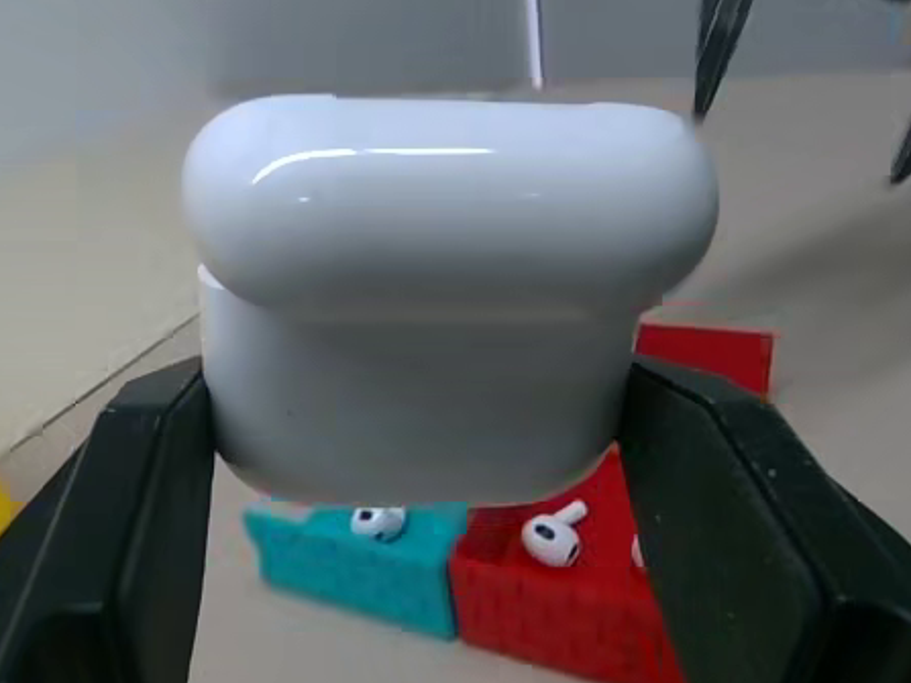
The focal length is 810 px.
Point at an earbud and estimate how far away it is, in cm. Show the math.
Location: (551, 541)
Edges: (550, 514), (570, 564)
Apparent span = √((570 - 550)² + (564 - 514)²) = 54 px
Real span ≈ 1.6 cm
Distance from the camera = focal length × real span / apparent span = 810 × 1.6 / 54 = 24.0 cm
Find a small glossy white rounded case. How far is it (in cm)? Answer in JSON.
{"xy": [433, 272], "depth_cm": 7.4}
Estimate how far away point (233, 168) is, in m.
0.07
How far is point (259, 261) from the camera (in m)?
0.07
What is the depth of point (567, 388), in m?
0.09
